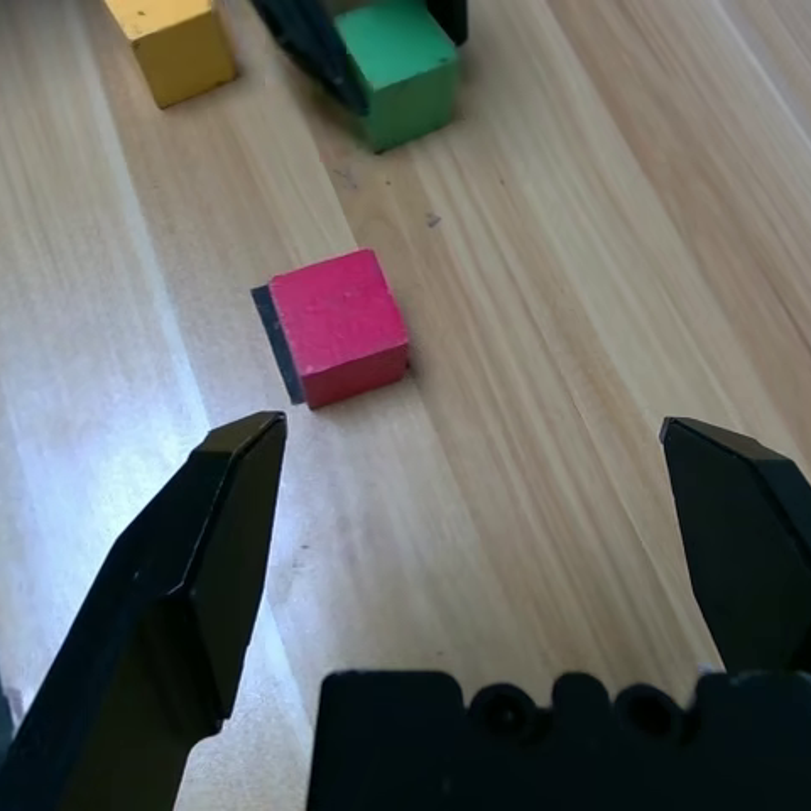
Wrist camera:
Could a parallel gripper set to 7 centimeters close around the red block at column 343, row 325? Yes or no?
=> Yes.
Which has more distance from the camera: the green block at column 402, row 54 or the red block at column 343, row 325?
=> green block
Tell me the distance between the camera and the yellow block at column 178, row 38. [cm]
=> 27
